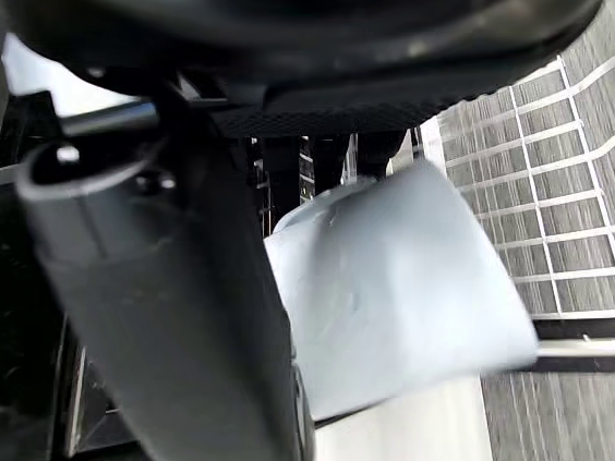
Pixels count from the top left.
Question: the cup located at column 386, row 279 or pixel column 357, row 29 nearer to camera
Answer: pixel column 357, row 29

Question: Taking pixel column 107, row 219 as the closer one, how much farther is pixel column 432, row 167 in cm? Number only.
Answer: 7.5

Question: What's the depth to pixel column 60, row 451 in cm? Number only.
Answer: 12.3

Question: i need the depth for pixel column 484, row 300
[cm] Number only.
Answer: 9.1

